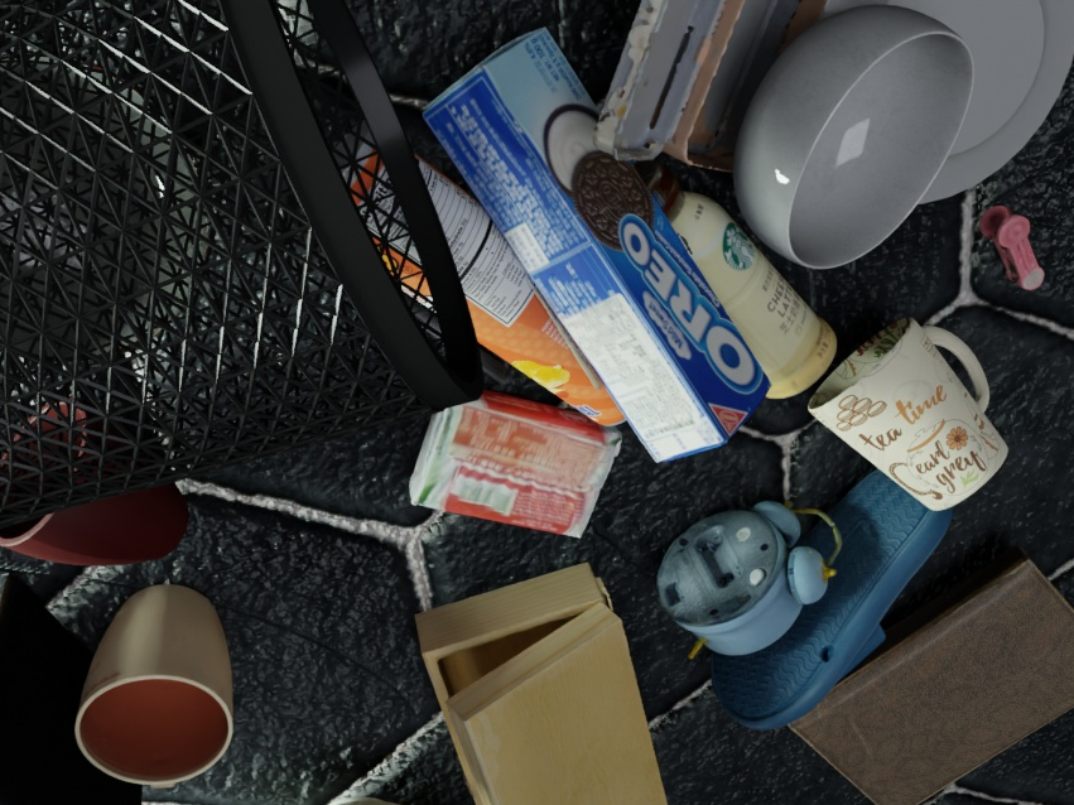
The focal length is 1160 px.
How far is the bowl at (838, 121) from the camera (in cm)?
59.6
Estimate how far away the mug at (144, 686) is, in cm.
69.9
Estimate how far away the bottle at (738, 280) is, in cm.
66.2
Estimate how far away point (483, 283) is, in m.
0.603
